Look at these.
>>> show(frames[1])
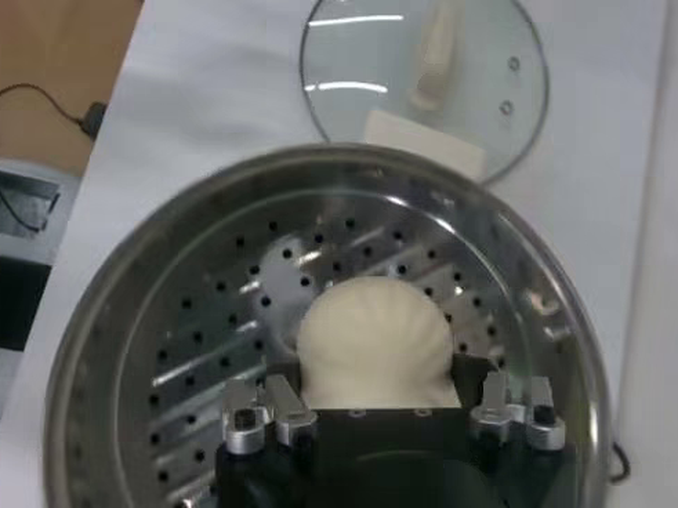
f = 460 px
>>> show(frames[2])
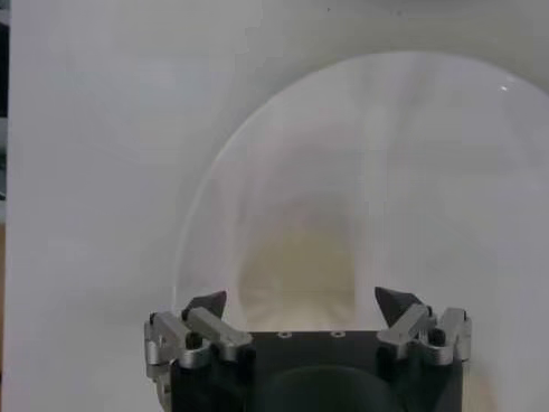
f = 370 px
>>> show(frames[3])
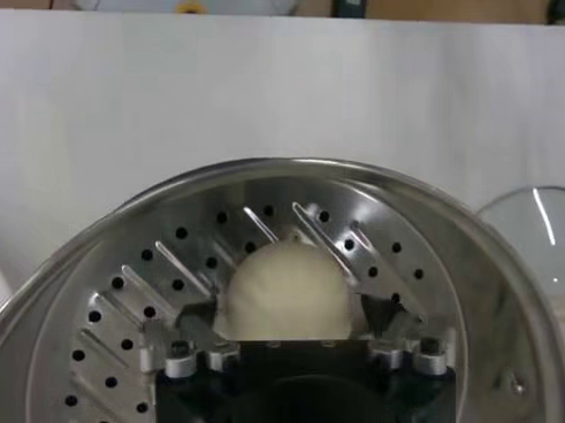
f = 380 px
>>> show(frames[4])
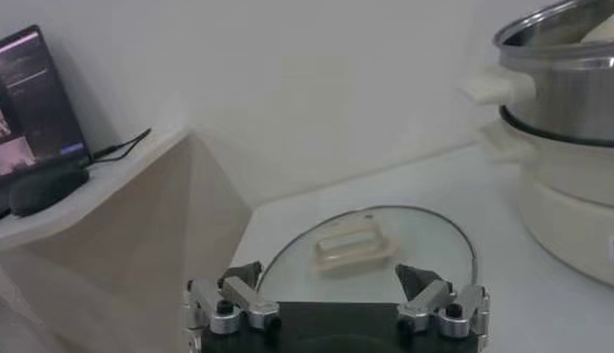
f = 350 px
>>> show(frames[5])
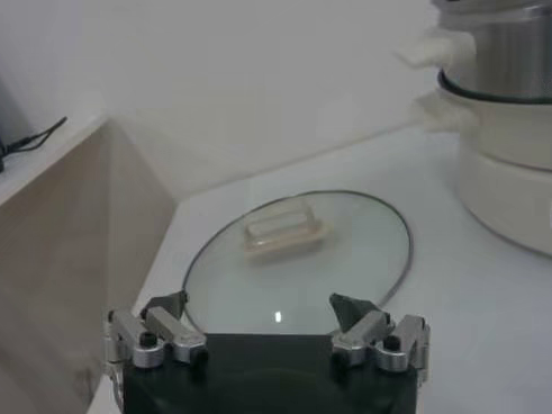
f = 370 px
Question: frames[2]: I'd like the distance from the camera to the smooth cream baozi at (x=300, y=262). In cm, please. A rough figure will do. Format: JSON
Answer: {"estimate_cm": 25}

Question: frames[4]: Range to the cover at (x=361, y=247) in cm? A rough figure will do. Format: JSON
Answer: {"estimate_cm": 42}

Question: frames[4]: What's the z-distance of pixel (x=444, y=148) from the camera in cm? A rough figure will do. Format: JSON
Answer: {"estimate_cm": 64}

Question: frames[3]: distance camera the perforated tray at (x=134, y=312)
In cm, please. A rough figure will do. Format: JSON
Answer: {"estimate_cm": 22}

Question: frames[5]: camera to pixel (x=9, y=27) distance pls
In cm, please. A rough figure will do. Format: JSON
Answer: {"estimate_cm": 58}

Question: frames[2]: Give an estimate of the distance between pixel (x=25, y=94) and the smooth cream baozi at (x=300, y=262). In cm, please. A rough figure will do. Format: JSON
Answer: {"estimate_cm": 22}

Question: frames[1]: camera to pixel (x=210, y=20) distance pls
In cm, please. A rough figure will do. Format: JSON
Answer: {"estimate_cm": 51}

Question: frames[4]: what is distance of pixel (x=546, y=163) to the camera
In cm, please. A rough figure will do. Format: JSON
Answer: {"estimate_cm": 30}

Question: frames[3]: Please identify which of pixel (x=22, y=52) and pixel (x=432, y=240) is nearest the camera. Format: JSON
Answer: {"estimate": "pixel (x=432, y=240)"}

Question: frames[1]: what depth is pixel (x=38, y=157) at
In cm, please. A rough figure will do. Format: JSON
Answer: {"estimate_cm": 120}

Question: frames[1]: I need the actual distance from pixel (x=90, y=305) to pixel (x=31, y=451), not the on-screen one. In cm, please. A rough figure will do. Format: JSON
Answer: {"estimate_cm": 29}

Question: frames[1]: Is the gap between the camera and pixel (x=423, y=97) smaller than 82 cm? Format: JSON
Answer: {"estimate": true}

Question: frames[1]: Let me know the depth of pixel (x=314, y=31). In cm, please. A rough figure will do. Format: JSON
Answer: {"estimate_cm": 51}

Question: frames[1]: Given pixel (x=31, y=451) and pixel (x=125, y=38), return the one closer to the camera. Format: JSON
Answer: {"estimate": "pixel (x=31, y=451)"}

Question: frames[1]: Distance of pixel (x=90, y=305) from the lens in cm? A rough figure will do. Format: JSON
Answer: {"estimate_cm": 24}

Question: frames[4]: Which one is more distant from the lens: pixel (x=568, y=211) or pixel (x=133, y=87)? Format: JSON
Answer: {"estimate": "pixel (x=133, y=87)"}

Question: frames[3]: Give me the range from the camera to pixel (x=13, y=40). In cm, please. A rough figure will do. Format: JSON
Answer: {"estimate_cm": 32}

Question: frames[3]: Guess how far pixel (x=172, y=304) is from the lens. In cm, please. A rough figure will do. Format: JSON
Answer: {"estimate_cm": 22}

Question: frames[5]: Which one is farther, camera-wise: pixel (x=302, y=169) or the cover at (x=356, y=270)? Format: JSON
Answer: {"estimate": "pixel (x=302, y=169)"}

